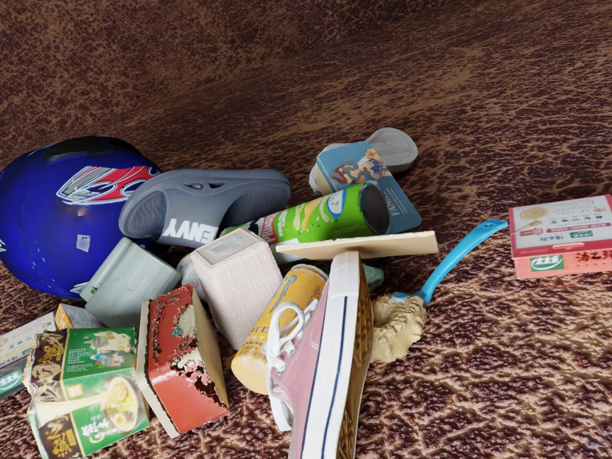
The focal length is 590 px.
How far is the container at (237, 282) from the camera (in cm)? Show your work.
Opposite edges: (194, 250), (241, 345)
True size parallel to the image plane ~ 12.9 cm
Size in the image = sqrt((241 - 194)**2 + (345 - 250)**2) = 106 px
Distance = focal length * true size / size in the image = 590 * 12.9 / 106 = 71.8 cm
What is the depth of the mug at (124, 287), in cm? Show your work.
Opposite edges: (154, 255), (101, 323)
True size parallel to the image plane ~ 11.5 cm
Size in the image = sqrt((154 - 101)**2 + (323 - 255)**2) = 86 px
Distance = focal length * true size / size in the image = 590 * 11.5 / 86 = 78.9 cm
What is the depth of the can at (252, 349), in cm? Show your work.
Opposite edges: (310, 264), (245, 386)
True size parallel to the image plane ~ 14.8 cm
Size in the image = sqrt((310 - 245)**2 + (386 - 264)**2) = 138 px
Distance = focal length * true size / size in the image = 590 * 14.8 / 138 = 63.3 cm
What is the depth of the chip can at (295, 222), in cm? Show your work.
Opposite edges: (221, 235), (379, 188)
True size parallel to the image plane ~ 21.1 cm
Size in the image = sqrt((379 - 221)**2 + (235 - 188)**2) = 165 px
Distance = focal length * true size / size in the image = 590 * 21.1 / 165 = 75.4 cm
